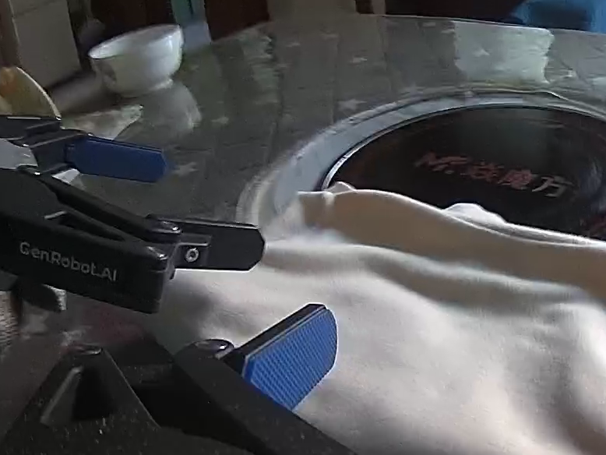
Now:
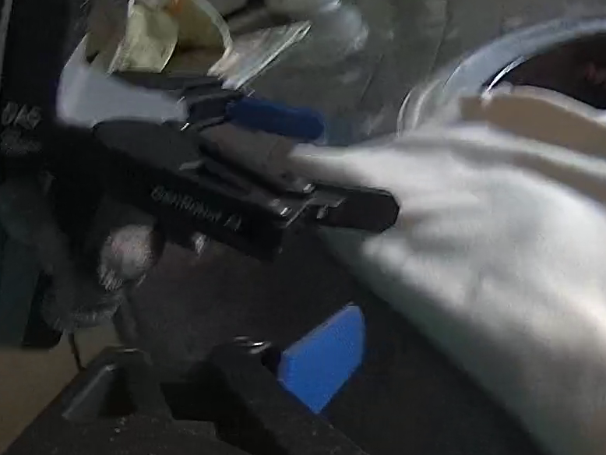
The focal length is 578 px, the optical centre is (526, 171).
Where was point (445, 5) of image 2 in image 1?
[278, 86]
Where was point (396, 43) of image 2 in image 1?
[230, 129]
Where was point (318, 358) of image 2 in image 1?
on the gripper
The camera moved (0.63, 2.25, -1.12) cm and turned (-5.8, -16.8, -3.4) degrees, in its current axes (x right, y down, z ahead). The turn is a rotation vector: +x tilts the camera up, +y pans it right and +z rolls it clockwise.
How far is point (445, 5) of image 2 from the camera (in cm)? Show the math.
In image 1: (278, 86)
Lens distortion: too large to triangulate
Estimated depth ≈ 61.0 cm
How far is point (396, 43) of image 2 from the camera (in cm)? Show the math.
In image 1: (230, 129)
Lens distortion: too large to triangulate
Estimated depth ≈ 53.4 cm
